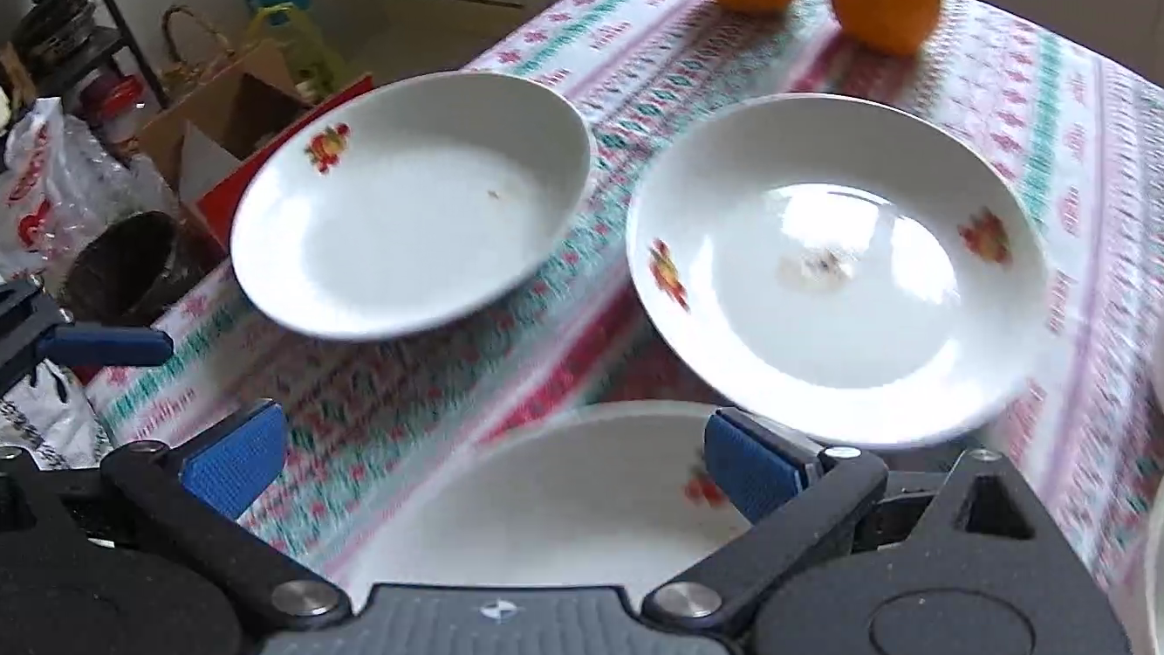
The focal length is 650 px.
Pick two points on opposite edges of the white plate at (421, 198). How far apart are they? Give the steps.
True span: about 17.7 cm
Opposite edges: (244, 290), (582, 121)
Span in the image = sqrt((582 - 244)^2 + (290 - 121)^2) = 378 px
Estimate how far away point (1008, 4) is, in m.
0.725
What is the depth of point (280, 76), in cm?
110.6
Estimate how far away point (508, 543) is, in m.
0.201
